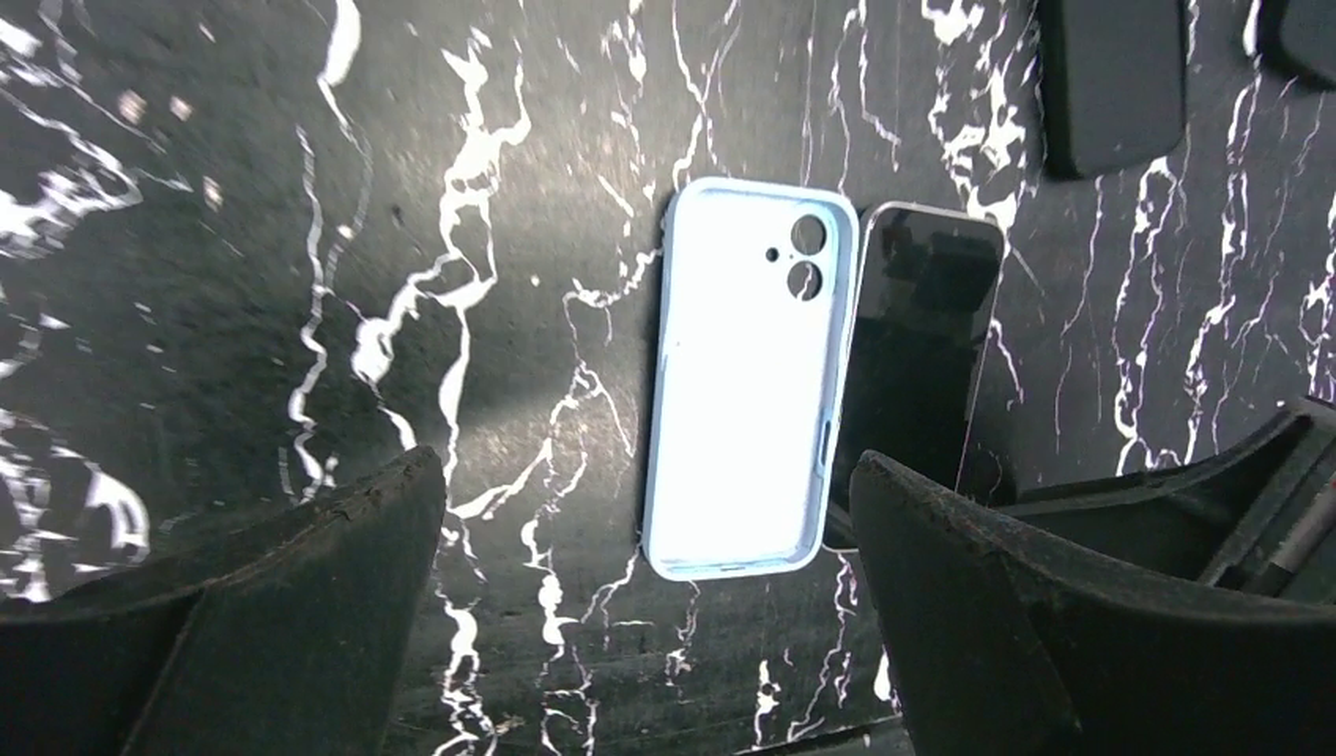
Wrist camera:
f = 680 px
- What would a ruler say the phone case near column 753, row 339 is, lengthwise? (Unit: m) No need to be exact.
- 0.15 metres.
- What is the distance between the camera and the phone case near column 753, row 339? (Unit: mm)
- 262 millimetres.
